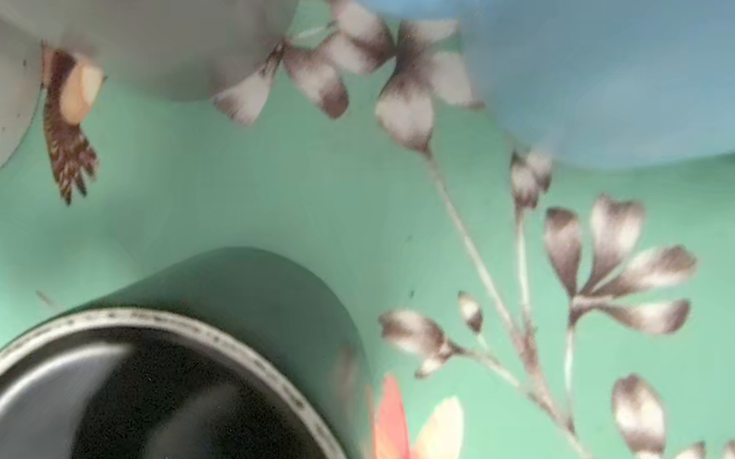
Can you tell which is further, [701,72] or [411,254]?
[411,254]

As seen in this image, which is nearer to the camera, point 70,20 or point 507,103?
point 70,20

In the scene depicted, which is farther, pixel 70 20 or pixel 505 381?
pixel 505 381

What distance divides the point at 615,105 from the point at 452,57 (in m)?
0.060

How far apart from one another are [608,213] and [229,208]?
113 millimetres

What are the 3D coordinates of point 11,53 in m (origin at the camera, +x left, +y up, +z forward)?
(0.112, 0.052, 0.157)

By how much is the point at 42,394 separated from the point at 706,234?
0.589 ft

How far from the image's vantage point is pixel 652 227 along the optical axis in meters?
0.188

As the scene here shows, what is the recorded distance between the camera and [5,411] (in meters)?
0.091

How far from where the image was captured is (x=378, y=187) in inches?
7.23

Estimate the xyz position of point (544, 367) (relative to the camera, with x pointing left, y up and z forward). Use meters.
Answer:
(-0.049, -0.037, 0.189)

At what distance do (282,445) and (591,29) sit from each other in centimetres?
9.0

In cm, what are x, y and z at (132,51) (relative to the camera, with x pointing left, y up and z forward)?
(5.6, 4.0, 12.5)

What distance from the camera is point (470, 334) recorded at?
18.7 centimetres

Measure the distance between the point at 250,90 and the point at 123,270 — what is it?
2.81 inches

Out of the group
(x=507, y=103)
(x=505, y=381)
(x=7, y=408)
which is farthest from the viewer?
(x=505, y=381)

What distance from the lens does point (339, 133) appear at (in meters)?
0.182

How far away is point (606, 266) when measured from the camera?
0.617ft

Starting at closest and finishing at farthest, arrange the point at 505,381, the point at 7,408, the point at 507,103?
the point at 7,408
the point at 507,103
the point at 505,381

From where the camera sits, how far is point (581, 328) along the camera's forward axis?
0.189 metres

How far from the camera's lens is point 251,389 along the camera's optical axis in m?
0.092

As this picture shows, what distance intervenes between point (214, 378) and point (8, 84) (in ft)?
0.424

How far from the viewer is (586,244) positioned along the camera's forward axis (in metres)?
0.187
